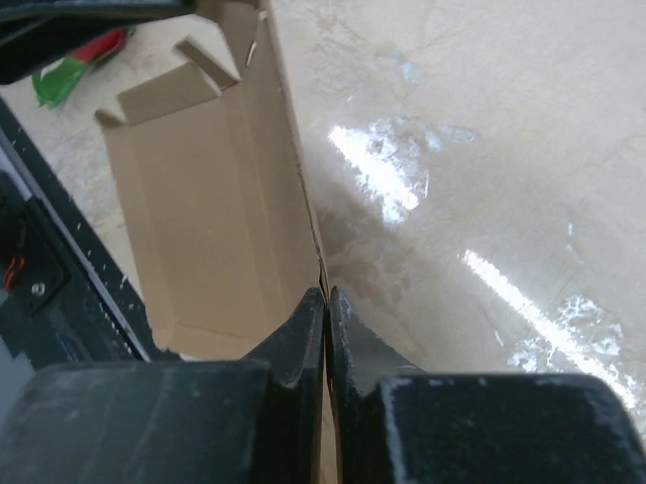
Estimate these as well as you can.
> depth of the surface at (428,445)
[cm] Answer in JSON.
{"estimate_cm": 3.0}
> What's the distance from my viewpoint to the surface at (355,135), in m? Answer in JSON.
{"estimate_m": 0.364}
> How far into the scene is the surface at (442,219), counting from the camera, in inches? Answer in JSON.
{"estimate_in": 12.9}
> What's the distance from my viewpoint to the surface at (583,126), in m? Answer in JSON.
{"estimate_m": 0.306}
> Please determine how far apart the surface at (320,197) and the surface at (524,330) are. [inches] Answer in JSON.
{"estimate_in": 7.9}
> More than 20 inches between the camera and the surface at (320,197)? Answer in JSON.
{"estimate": false}
